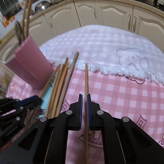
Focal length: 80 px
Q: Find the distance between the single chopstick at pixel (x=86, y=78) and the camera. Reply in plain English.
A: The single chopstick at pixel (x=86, y=78) sits about 16.8cm away.
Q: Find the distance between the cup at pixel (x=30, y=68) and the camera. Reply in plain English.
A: The cup at pixel (x=30, y=68) sits about 13.5cm away.
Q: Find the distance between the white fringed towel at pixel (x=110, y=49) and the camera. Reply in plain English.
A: The white fringed towel at pixel (x=110, y=49) sits about 18.8cm away.
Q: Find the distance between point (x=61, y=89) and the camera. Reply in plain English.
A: Point (x=61, y=89) sits about 16.8cm away.
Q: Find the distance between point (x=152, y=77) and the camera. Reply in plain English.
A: Point (x=152, y=77) sits about 12.8cm away.
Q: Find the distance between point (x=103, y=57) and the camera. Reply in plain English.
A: Point (x=103, y=57) sits about 18.1cm away.
